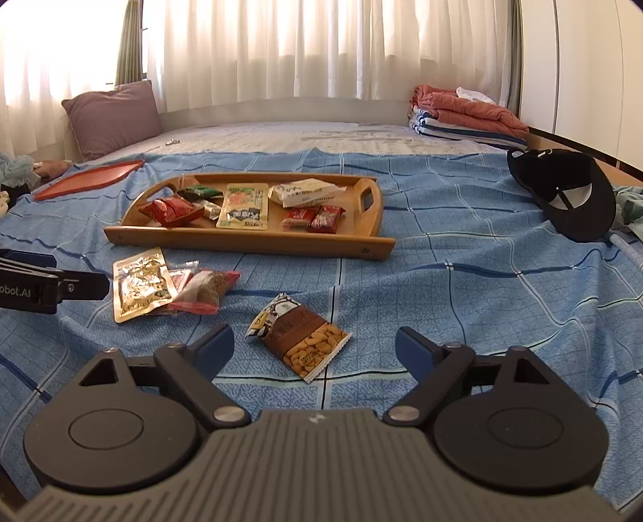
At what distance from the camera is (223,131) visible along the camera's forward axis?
4.545 ft

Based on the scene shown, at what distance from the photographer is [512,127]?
1099mm

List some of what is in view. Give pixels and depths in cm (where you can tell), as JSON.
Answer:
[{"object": "blue bedspread", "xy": [462, 249]}, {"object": "wooden tray", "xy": [249, 241], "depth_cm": 32.8}, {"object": "brown nut packet", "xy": [299, 339], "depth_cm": 20.8}]

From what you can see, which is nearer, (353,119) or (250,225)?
(250,225)

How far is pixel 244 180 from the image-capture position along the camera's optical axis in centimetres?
54.6

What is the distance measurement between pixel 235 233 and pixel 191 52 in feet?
5.77

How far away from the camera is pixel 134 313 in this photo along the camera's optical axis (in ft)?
0.74

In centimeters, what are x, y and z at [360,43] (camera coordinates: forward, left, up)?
(130.2, -22.3, 114.1)

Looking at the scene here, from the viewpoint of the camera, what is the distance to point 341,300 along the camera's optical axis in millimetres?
246

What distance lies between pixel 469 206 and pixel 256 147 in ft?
2.32

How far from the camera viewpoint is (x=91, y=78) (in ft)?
3.60

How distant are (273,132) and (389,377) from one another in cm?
123.5

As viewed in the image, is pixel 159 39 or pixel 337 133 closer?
pixel 337 133

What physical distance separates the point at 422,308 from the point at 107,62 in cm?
204.0

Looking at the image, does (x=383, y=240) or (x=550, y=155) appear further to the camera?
(x=550, y=155)

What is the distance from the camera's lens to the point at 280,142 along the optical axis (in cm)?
98.7

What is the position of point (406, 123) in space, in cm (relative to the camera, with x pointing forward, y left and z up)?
(156.7, -50.9, 77.1)

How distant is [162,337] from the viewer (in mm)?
213
